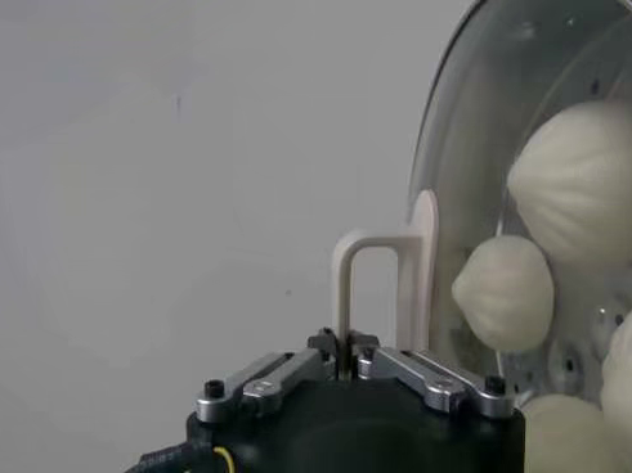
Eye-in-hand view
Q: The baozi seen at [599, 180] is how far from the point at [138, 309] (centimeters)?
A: 50.7
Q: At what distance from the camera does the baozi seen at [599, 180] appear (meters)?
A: 0.168
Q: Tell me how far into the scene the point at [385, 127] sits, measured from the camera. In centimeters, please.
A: 51.2
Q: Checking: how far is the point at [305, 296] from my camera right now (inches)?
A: 20.9
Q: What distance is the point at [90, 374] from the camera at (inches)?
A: 21.3
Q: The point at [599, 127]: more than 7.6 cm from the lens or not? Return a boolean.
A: True
